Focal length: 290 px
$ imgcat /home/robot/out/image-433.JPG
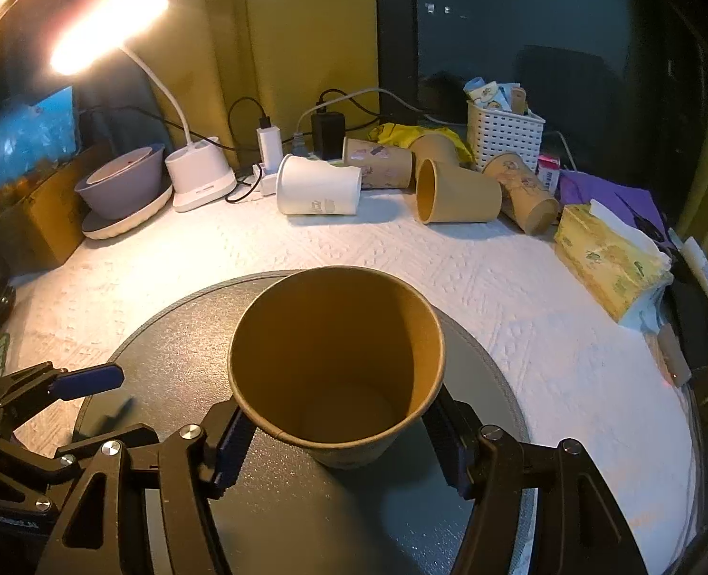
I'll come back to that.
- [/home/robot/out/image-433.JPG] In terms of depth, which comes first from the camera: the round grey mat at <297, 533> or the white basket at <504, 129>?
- The round grey mat.
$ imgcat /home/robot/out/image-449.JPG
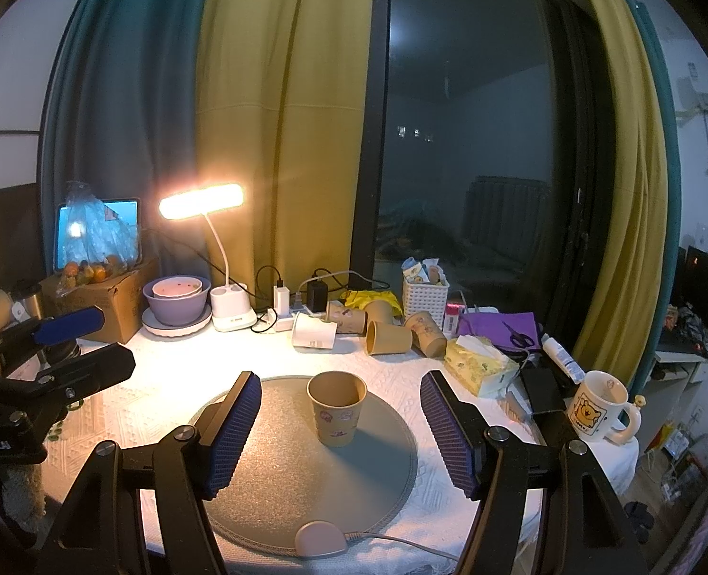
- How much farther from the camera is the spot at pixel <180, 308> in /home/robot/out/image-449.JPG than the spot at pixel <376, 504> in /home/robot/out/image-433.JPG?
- 0.433 metres.
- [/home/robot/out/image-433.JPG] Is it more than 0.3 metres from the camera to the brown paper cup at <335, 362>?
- No.
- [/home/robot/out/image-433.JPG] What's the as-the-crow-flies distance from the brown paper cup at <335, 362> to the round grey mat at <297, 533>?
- 0.095 metres.
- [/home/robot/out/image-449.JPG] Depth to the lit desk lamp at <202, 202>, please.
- 0.461 metres.
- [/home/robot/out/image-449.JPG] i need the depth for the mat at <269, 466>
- 0.301 metres.
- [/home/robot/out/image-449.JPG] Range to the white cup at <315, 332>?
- 0.566 metres.
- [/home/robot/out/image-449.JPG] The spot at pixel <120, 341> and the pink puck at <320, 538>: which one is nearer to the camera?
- The pink puck at <320, 538>.
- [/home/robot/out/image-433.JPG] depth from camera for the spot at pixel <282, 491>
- 0.124 metres.
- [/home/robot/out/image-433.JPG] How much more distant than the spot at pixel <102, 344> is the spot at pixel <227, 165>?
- 0.219 metres.
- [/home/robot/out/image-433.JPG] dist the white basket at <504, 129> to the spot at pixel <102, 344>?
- 0.524 metres.
